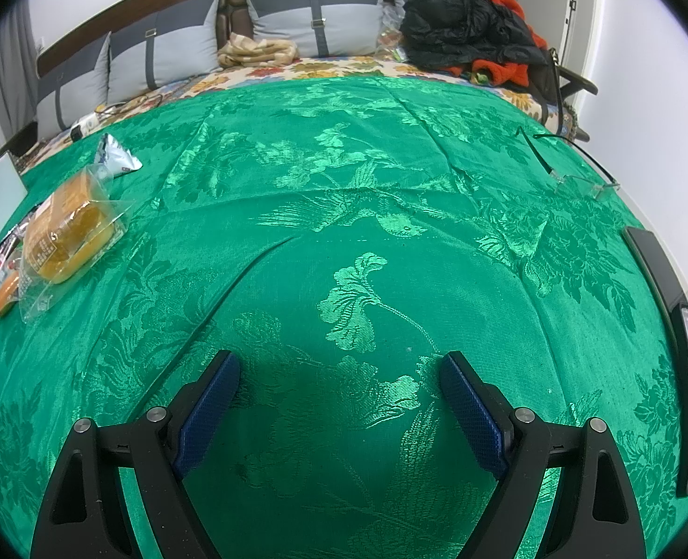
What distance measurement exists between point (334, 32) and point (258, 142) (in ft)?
3.254

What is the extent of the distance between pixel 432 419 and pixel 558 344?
0.082 m

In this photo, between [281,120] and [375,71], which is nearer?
[281,120]

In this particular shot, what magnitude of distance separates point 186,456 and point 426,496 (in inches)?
3.37

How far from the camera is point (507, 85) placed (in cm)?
69.8

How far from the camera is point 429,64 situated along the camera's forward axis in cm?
74.4

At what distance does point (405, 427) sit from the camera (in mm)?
102

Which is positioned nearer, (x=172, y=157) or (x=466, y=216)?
(x=466, y=216)

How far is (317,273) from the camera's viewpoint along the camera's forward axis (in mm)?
146

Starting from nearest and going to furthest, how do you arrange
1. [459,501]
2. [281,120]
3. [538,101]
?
[459,501], [281,120], [538,101]

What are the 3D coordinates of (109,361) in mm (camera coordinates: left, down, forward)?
(123, 44, 110)

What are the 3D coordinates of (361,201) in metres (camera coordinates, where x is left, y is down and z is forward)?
(-0.012, -0.050, 0.182)

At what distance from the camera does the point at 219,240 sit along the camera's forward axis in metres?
0.161

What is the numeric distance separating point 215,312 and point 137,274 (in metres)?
0.068

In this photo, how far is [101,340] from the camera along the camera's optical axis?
116mm

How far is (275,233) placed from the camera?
0.164 metres

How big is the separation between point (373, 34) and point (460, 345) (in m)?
1.215

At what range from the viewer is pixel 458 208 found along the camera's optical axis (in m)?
0.179

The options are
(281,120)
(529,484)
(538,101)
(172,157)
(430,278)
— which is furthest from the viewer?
(538,101)

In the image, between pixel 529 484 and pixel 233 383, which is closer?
pixel 529 484

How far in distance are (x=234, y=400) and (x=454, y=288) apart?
0.117 m

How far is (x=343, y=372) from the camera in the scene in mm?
116

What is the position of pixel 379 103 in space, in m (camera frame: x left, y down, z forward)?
(-0.045, -0.216, 0.305)
